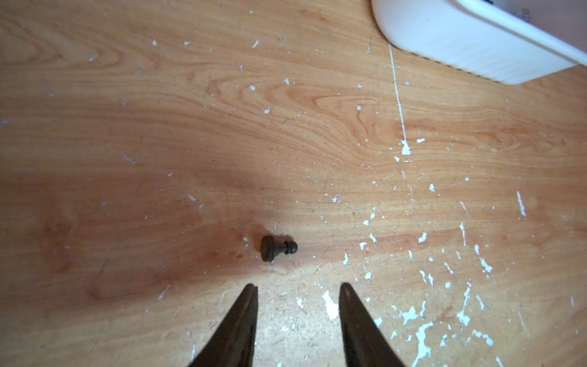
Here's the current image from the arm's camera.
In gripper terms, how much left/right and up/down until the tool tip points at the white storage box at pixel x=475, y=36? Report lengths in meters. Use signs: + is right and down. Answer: 0.140, -0.108
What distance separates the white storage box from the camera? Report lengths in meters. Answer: 0.160
